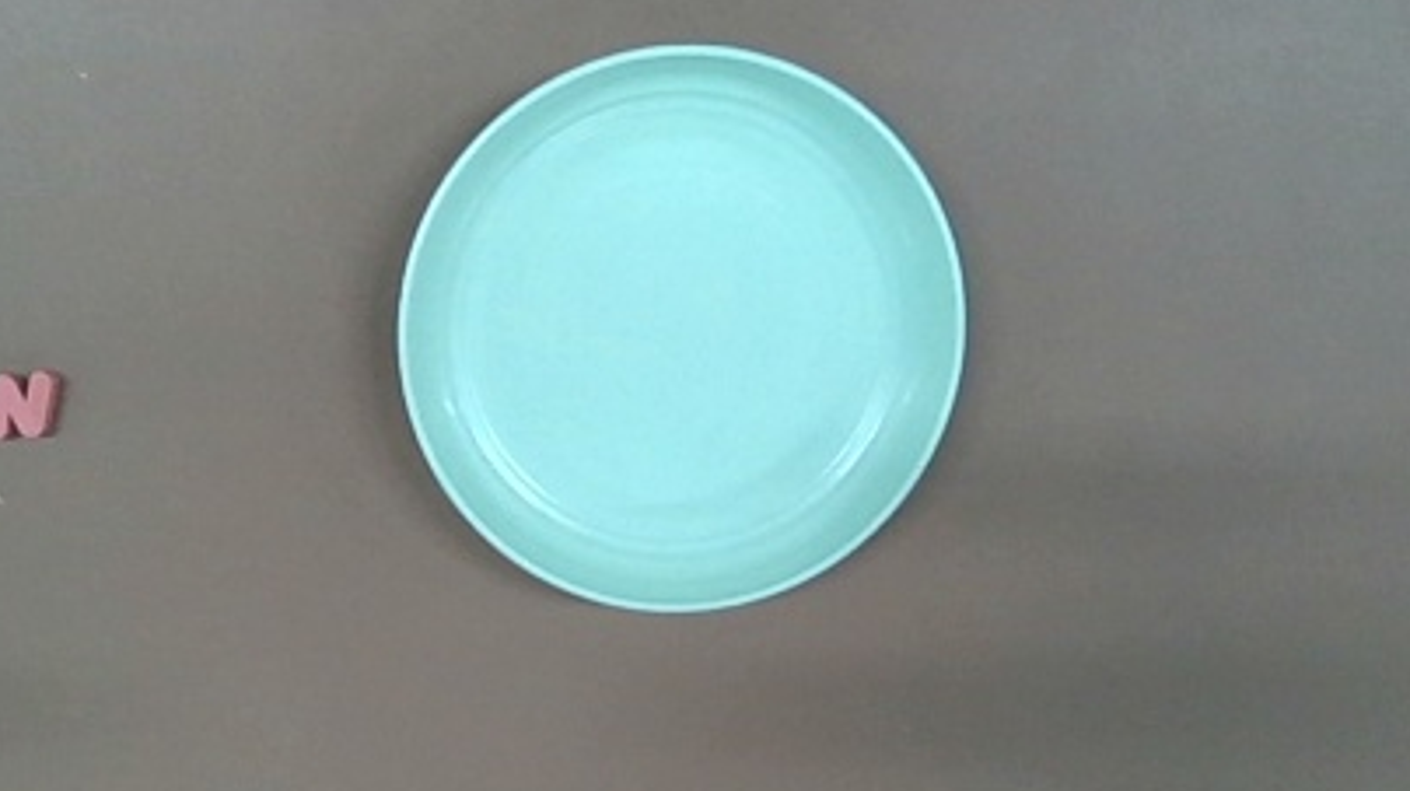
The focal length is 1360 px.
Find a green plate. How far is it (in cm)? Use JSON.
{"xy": [680, 327], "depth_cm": 49.3}
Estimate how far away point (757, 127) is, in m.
0.470
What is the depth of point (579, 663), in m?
0.534
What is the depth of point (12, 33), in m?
0.471
